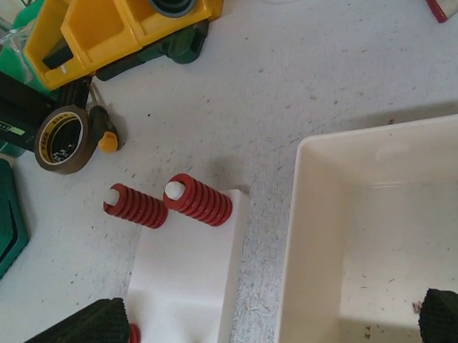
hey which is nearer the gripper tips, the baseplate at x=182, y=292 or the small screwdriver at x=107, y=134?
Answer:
baseplate
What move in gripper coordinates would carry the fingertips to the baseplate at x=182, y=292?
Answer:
75 mm to the left, then 141 mm down, then 158 mm forward
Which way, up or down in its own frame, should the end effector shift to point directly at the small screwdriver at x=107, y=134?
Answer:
down
